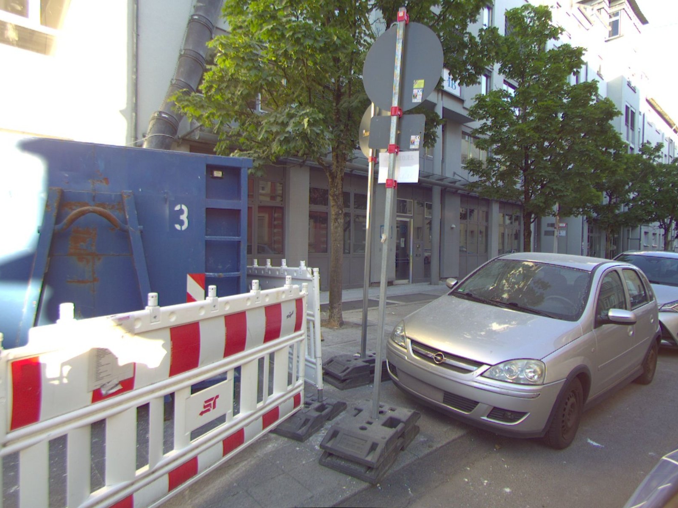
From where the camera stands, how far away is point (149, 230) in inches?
131

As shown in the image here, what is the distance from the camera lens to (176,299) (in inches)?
135

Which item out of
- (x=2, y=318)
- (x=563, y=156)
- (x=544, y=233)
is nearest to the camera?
(x=2, y=318)

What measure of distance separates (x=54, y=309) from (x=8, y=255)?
0.46 meters

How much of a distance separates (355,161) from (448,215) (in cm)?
644

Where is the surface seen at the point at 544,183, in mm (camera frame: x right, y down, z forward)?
(5637, -1848, 11522)

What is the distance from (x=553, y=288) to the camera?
4027 mm

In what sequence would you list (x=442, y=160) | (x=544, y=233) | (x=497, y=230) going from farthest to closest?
(x=544, y=233)
(x=497, y=230)
(x=442, y=160)

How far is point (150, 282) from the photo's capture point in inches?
131

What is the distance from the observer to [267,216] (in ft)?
60.0

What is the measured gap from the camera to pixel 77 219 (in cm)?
306

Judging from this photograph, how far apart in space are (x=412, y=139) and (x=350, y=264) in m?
10.2

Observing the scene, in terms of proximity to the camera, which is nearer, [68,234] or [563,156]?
[68,234]

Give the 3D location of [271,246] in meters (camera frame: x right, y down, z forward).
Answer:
(-1.76, -0.19, 11.04)

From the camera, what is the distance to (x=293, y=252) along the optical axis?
37.4 ft

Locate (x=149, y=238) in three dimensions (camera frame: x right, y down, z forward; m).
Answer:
(-1.50, -0.12, 3.34)

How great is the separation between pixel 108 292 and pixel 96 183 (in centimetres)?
79

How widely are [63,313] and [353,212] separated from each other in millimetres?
10441

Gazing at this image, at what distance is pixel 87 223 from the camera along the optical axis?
312 cm

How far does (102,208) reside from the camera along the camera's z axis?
2918 mm

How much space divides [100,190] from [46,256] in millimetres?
587

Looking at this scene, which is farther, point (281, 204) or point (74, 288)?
point (281, 204)

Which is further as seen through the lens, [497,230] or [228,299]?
[497,230]
